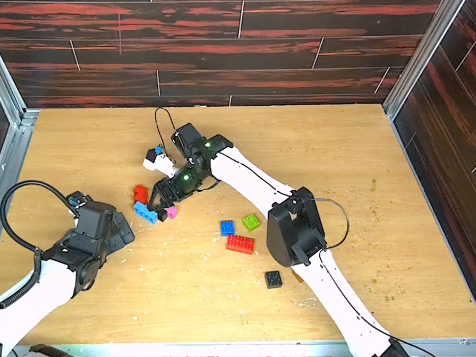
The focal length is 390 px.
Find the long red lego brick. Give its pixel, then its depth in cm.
(238, 244), 93.1 cm
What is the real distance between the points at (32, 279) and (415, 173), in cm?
106.7
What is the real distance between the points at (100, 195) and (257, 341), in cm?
51.8
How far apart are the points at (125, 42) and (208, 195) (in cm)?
46.8
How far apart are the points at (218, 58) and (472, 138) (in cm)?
64.6
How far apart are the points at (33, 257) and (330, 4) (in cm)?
87.1
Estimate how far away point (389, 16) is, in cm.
98.4
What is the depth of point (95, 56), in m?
1.09
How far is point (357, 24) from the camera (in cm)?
101.3
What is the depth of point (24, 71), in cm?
113.9
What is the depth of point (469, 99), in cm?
90.8
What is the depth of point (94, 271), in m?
0.66
